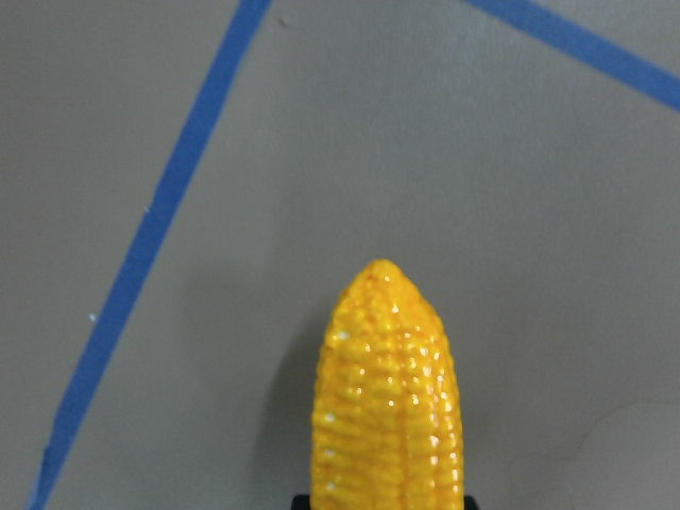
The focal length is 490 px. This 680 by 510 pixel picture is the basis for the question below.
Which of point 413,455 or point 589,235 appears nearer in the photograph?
point 413,455

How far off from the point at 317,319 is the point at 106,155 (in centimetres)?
9.5

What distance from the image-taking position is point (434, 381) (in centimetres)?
12.2

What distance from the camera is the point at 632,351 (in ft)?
0.586

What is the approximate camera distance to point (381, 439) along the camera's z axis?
0.117 metres

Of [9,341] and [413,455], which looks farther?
[9,341]

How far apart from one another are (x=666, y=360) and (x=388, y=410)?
0.407ft

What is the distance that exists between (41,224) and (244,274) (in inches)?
2.95

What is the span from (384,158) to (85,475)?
0.161 m

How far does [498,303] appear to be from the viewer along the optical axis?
0.582ft

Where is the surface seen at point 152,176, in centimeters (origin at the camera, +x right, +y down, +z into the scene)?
(-6.7, -2.7, 17.4)

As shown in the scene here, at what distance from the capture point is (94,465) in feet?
0.599

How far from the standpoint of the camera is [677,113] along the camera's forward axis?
17.1 cm

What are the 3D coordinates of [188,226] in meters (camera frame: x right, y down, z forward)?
(-0.054, -0.009, 0.175)

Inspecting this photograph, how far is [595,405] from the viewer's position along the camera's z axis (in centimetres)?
18.0

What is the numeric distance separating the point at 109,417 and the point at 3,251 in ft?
0.235

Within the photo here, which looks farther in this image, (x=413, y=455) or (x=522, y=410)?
(x=522, y=410)

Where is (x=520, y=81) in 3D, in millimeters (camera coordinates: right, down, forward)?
(63, -60, 171)

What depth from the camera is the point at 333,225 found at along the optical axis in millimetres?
175

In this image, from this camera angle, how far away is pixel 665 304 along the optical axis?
0.581 ft

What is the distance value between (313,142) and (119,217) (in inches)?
2.92
